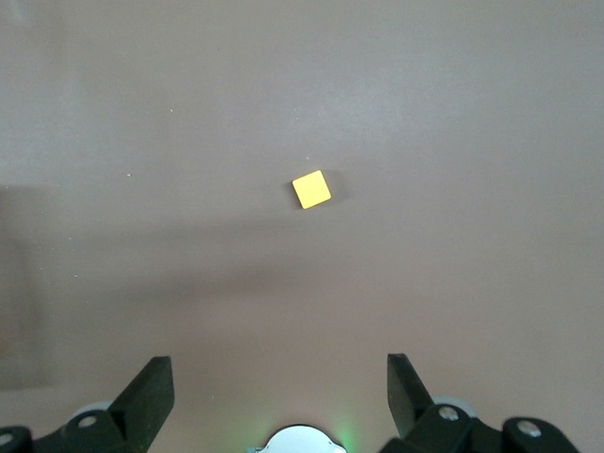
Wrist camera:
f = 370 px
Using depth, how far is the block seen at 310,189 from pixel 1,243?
58.0 cm
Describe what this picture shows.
A small yellow block sits alone on a plain, slightly shiny greyish-brown surface, with two black gripper fingers spread apart at the bottom edge and a white rounded part with a green glow between them.
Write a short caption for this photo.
Yellow block below an open gripper
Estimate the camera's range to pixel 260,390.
72.2 cm
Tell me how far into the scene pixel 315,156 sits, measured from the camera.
63.3 cm
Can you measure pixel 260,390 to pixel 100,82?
63.3 cm
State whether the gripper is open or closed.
The gripper is open.
